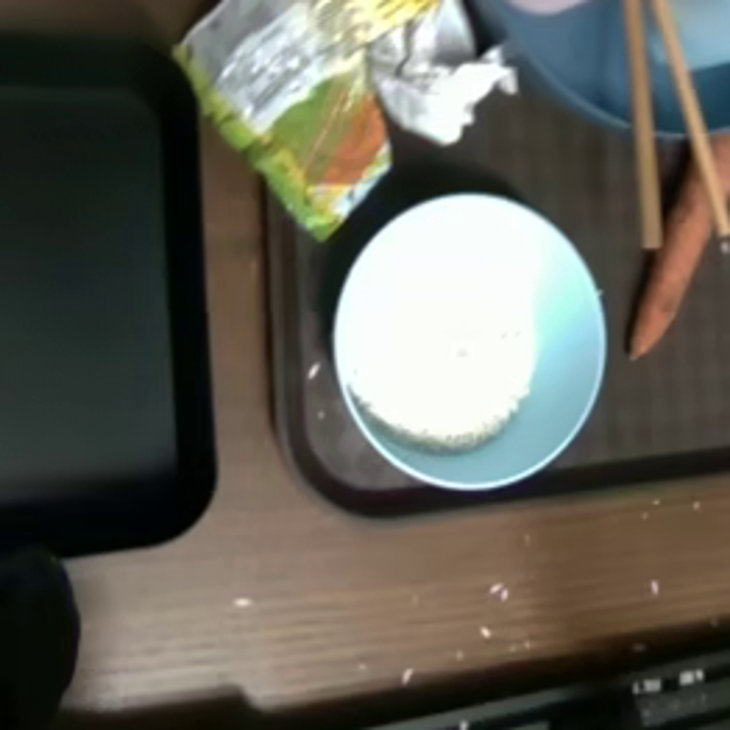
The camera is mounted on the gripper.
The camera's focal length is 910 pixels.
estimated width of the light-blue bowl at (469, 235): 11.6 cm
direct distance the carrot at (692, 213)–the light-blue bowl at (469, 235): 12.1 cm
